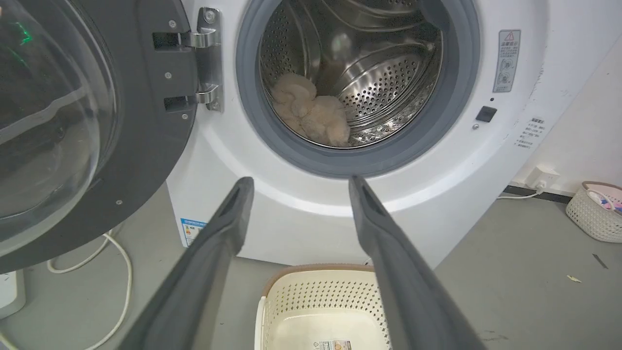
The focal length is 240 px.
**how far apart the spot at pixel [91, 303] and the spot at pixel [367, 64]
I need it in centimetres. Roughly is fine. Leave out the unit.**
90

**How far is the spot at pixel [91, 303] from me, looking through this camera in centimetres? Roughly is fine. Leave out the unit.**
48

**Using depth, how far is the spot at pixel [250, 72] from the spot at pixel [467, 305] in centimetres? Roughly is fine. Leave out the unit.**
76

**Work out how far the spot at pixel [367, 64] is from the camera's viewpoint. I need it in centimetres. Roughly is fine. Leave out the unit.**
70

